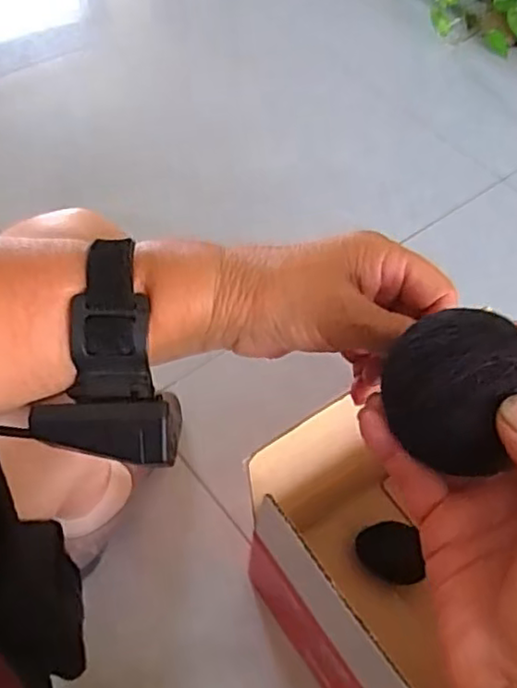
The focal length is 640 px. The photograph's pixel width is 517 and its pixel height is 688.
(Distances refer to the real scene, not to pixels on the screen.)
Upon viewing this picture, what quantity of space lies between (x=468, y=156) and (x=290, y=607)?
985 mm

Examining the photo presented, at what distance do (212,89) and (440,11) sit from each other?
2.542ft

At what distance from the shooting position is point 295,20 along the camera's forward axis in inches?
74.57

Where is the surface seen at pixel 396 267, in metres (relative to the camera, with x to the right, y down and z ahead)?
(0.068, -0.038, 0.313)

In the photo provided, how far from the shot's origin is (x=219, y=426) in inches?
32.48

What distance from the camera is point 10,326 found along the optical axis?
0.980 ft

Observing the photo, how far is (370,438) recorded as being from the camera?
0.280 metres

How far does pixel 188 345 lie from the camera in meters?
0.324

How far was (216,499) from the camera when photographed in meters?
0.776

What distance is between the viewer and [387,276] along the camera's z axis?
1.033 feet

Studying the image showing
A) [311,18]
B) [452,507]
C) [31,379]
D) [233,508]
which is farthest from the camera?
[311,18]

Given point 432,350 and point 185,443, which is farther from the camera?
point 185,443

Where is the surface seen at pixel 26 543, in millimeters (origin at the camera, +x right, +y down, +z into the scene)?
(-140, 120, 398)

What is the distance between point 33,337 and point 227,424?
1.768 feet

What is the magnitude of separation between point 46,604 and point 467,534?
27.8 cm

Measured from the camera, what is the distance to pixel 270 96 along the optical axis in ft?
6.074

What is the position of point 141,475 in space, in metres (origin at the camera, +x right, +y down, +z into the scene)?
(-0.142, 0.161, 0.799)

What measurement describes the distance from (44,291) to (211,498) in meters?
0.521

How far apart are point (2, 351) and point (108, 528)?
46.2cm

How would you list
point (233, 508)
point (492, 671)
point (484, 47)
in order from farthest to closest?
point (484, 47) > point (233, 508) > point (492, 671)

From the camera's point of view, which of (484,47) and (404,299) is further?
(484,47)

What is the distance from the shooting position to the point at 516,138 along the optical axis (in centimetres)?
125.0

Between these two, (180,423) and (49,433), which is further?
(180,423)
